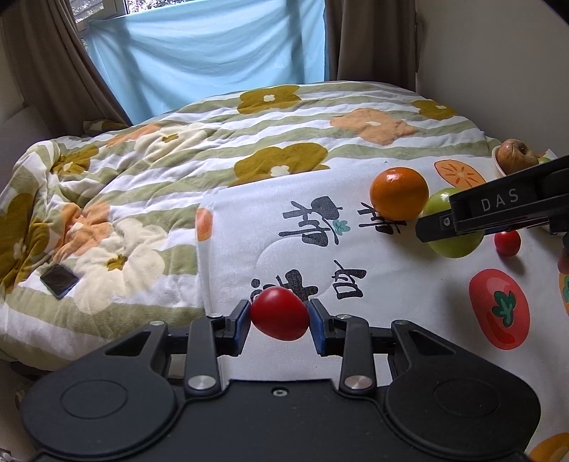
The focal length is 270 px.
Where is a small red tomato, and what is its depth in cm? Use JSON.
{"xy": [279, 313], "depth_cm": 13.6}
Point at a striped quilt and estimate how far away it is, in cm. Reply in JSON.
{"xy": [107, 206], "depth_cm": 67.7}
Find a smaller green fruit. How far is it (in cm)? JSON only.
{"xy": [459, 246], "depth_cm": 16.3}
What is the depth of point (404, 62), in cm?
115.3
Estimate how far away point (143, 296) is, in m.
0.447
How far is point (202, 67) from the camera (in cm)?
118.4
